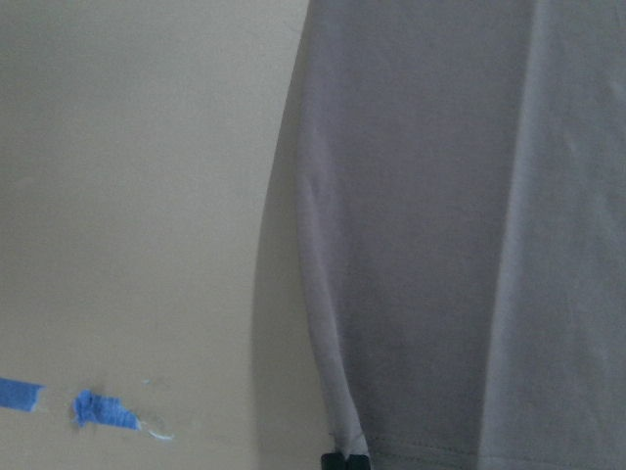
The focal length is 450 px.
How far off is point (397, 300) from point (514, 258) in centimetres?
6.0

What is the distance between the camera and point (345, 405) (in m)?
0.174

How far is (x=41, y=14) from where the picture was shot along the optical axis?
185 millimetres

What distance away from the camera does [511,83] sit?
0.218 meters

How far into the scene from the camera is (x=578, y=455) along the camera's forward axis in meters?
0.208

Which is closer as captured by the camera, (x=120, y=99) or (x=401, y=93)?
(x=120, y=99)

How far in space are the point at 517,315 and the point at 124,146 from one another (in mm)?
187

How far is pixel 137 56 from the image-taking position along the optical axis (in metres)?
0.190

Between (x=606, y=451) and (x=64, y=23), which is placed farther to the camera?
(x=606, y=451)

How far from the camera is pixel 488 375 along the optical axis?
20.4 cm

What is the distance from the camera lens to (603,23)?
22.9 cm

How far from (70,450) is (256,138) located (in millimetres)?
144

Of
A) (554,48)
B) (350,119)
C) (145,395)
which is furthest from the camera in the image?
(554,48)

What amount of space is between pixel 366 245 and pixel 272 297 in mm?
47

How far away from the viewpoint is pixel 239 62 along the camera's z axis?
0.197 meters

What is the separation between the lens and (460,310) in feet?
0.670

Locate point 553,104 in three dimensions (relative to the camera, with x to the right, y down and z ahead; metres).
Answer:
(0.116, -0.065, 0.221)

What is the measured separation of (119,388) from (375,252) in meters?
0.118

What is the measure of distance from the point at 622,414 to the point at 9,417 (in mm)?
264

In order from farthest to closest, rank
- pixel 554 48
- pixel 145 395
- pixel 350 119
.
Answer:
pixel 554 48
pixel 350 119
pixel 145 395

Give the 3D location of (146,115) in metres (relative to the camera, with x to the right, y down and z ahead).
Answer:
(-0.069, -0.051, 0.189)

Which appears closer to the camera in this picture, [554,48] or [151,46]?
[151,46]

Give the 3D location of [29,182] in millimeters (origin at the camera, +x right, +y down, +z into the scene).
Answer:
(-112, -22, 179)
